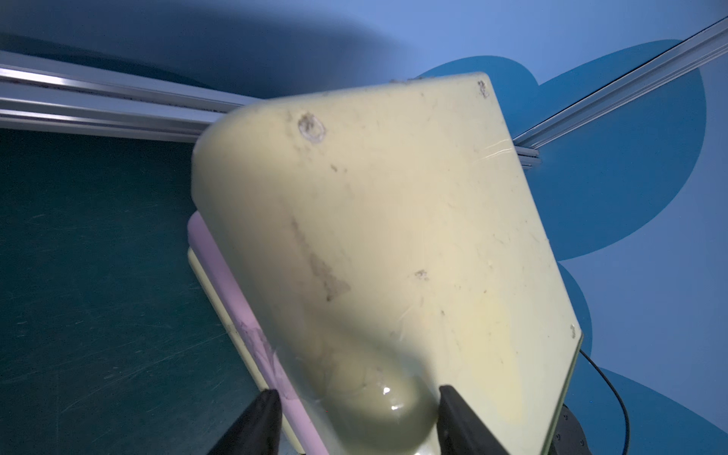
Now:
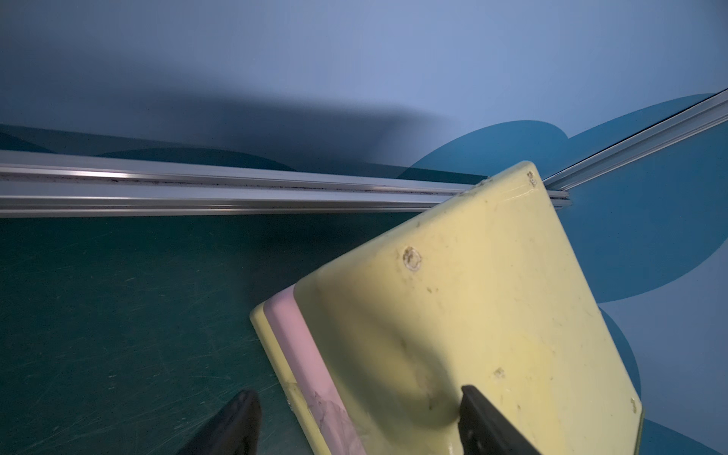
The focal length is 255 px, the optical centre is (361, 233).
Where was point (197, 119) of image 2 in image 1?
[99, 18]
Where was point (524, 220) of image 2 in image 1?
[473, 129]
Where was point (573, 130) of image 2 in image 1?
[543, 75]
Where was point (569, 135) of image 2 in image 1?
[539, 81]
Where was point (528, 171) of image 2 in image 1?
[479, 79]
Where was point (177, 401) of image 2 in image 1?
[106, 350]
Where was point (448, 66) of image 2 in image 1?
out of view
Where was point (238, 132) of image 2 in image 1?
[159, 43]
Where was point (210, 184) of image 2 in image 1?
[120, 99]
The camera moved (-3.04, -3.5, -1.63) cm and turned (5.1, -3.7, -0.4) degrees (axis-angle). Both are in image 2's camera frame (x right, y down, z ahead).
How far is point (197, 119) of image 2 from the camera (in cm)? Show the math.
In image 1: (99, 18)
Lens distortion: small, but non-square pixels can throw off triangulation
Estimated depth ≈ 22.0 cm
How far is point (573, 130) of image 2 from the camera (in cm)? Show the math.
In image 1: (543, 75)
Lens distortion: small, but non-square pixels can throw off triangulation
Estimated depth ≈ 39.0 cm
